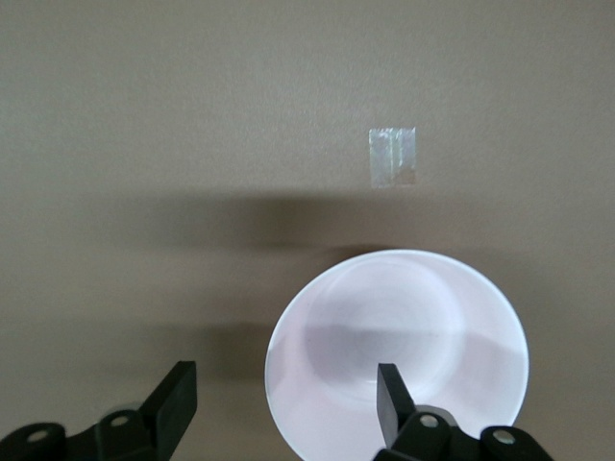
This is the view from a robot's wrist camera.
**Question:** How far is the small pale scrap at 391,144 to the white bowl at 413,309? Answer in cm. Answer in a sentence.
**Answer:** Going straight from the small pale scrap at 391,144 to the white bowl at 413,309 covers 9.1 cm.

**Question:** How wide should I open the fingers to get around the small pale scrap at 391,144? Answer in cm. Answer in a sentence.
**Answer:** Edge to edge, the small pale scrap at 391,144 spans 2.4 cm.

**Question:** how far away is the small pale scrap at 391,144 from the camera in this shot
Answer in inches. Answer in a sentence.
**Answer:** The estimated depth of the small pale scrap at 391,144 from the camera is 7.6 in.

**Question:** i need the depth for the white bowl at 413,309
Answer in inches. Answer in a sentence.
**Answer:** Seen from the camera, the white bowl at 413,309 lies at a depth of 8.2 in.

